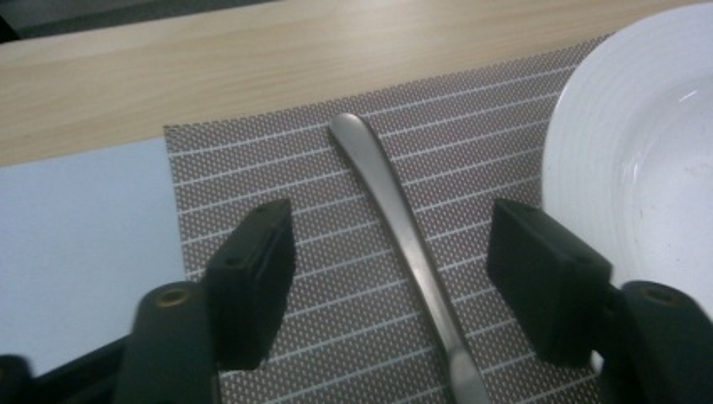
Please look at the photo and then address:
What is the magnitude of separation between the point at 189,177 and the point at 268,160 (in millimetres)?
33

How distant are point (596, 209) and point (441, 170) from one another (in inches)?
2.28

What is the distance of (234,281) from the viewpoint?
0.229 ft

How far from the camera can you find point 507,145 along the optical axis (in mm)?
161

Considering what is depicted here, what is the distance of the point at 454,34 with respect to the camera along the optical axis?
8.30 inches

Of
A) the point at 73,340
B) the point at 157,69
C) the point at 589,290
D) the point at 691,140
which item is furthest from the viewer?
the point at 157,69

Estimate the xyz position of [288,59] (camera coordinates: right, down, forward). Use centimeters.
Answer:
(-3.7, -7.9, 20.2)

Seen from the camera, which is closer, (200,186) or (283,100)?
(200,186)

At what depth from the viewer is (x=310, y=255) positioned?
0.139 meters

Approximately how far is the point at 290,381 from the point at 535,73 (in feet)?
0.573

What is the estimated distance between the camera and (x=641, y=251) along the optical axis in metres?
0.134

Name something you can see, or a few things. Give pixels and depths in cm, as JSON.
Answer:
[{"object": "wooden strip", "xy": [253, 58], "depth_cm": 20.2}, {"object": "placemat", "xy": [320, 278], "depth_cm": 13.6}, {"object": "metal utensil handle", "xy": [404, 228], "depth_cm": 14.2}]

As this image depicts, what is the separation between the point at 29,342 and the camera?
0.123m

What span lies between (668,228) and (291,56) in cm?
19.3

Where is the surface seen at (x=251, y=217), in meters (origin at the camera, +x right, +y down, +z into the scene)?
(-0.026, 0.004, 0.091)

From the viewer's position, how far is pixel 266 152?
0.511 feet

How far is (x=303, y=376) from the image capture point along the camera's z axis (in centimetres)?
12.2
